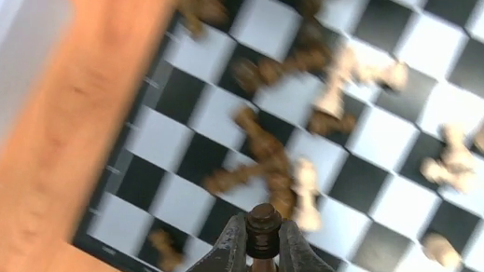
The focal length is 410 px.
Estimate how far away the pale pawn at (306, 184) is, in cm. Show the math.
Actual size ≈ 4.3 cm
Endpoints: (306, 159), (306, 231)
Apparent size = 231 − 159 = 72 px
Depth = focal length × actual size / apparent size = 410 × 4.3 / 72 = 24.5 cm
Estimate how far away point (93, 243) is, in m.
0.274
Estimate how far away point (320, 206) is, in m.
0.257
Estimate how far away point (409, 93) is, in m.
0.247
